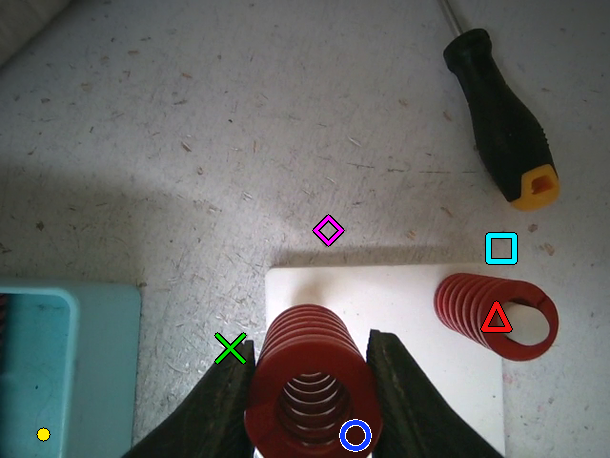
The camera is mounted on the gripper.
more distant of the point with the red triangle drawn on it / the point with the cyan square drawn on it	point with the cyan square drawn on it
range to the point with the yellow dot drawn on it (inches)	7.5
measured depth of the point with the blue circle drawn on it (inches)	3.2
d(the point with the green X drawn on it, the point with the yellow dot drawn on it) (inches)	7.1
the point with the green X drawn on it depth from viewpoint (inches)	3.3
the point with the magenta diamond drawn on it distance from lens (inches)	8.0
